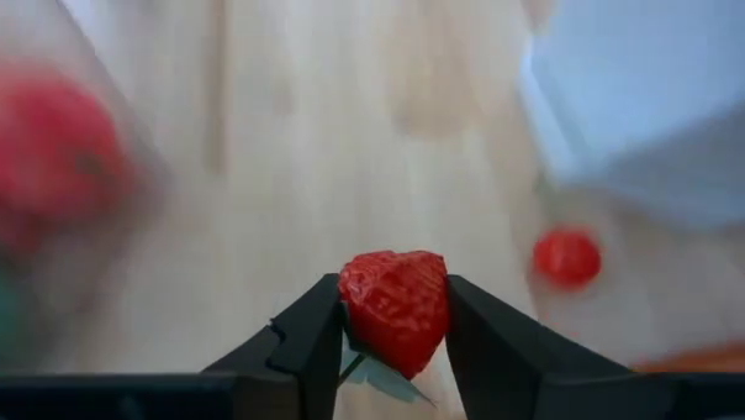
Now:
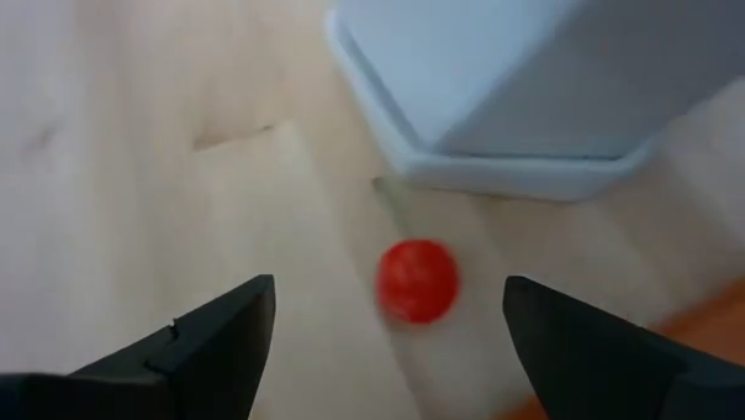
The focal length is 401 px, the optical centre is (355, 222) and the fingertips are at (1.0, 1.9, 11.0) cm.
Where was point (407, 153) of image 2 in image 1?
[576, 163]
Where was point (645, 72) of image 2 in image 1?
out of view
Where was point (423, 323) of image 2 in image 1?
[567, 292]
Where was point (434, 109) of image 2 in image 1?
[614, 135]
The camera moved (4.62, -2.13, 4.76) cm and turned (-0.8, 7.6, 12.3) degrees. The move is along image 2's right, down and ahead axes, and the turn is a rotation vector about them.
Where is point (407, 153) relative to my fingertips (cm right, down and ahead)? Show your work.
In image 1: (576, 163)
Lens distortion: small
Corrected for the turn = (576, 163) rotated by (0.8, -7.6, -12.3) degrees = (495, 123)
Parallax in x = 495 - 407 = 88 px
Pixels from centre = 495 - 355 = 140 px
Depth = (focal length * move right - pixels from centre * move ahead) / parallax = (401 * 4.62 - 140 * 4.76) / 88 = (1852.62 - 666.4) / 88 = 1186.22 / 88 = 13.5 cm
Right of the camera = (x - centre x) * depth / focal length = (407 - 355) * 13.5 / 401 = 1.8 cm
Down from the camera = (y - centre y) * depth / focal length = (153 - 222) * 13.5 / 401 = -2.3 cm
Offset = (right, down, depth) - fingertips = (1.8, -2.3, 13.5) - (1.0, 1.9, 11.0) = (0.8, -4.2, 2.5) cm
Between the fingers? no
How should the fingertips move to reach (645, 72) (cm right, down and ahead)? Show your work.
In image 1: out of view, so can't triangulate
Depth ≈ 9.2 cm
Right of the camera = (x - centre x) * depth / focal length = (645 - 355) * 9.2 / 401 = 6.7 cm
Down from the camera = (y - centre y) * depth / focal length = (72 - 222) * 9.2 / 401 = -3.4 cm
Offset = (right, down, depth) - fingertips = (6.7, -3.4, 9.2) - (1.0, 1.9, 11.0) = (5.7, -5.3, -1.8) cm
Between the fingers? no
